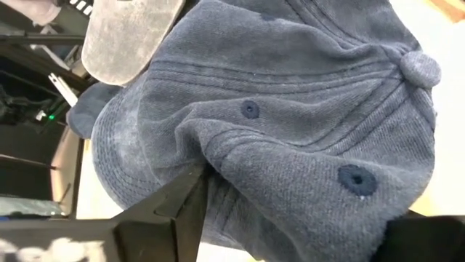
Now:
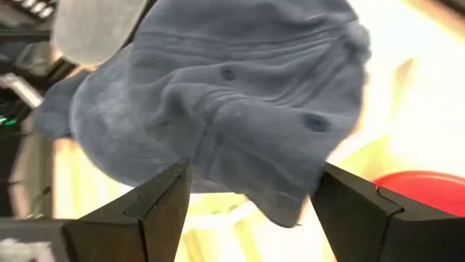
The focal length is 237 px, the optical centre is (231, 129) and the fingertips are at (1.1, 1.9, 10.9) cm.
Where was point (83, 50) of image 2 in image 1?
[106, 69]
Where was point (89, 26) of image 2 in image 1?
[113, 45]
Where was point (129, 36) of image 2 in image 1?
[149, 61]
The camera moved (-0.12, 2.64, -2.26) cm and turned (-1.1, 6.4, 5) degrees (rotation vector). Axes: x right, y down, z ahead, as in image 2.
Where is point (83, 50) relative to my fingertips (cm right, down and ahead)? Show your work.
In image 1: (106, 69)
Lens distortion: small
Corrected for the turn = (106, 69) rotated by (1.1, -6.4, -5) degrees = (64, 73)
Disparity in y = 73 - 50 = 23 px
Pixels from centre = 73 - 129 = -56 px
Depth = (focal length × move down - pixels from centre × move ahead) / disparity = (237 × 2.64 - (-56) × (-2.26)) / 23 = (625.68 - 126.56) / 23 = 499.12 / 23 = 21.7 cm
Right of the camera = (x - centre x) × depth / focal length = (83 - 231) × 21.7 / 237 = -13.6 cm
Down from the camera = (y - centre y) × depth / focal length = (50 - 129) × 21.7 / 237 = -7.2 cm
Offset = (right, down, depth) - fingertips = (-13.6, -7.2, 21.7) - (1.1, 1.9, 10.9) = (-14.7, -9.1, 10.8) cm
If I closed now, would that point be between the fingertips? no
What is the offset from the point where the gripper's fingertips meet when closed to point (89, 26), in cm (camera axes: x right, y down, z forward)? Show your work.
In image 1: (113, 45)
Lens distortion: small
Corrected for the turn = (113, 45) rotated by (1.1, -6.4, -5) degrees = (69, 47)
Disparity in y = 47 - 26 = 21 px
Pixels from centre = 47 - 129 = -82 px
Depth = (focal length × move down - pixels from centre × move ahead) / disparity = (237 × 2.64 - (-82) × (-2.26)) / 21 = (625.68 - 185.32) / 21 = 440.36 / 21 = 21.0 cm
Right of the camera = (x - centre x) × depth / focal length = (89 - 231) × 21.0 / 237 = -12.6 cm
Down from the camera = (y - centre y) × depth / focal length = (26 - 129) × 21.0 / 237 = -9.1 cm
Offset = (right, down, depth) - fingertips = (-12.6, -9.1, 21.0) - (1.1, 1.9, 10.9) = (-13.7, -11.0, 10.1) cm
If I closed now, would that point be between the fingertips? no
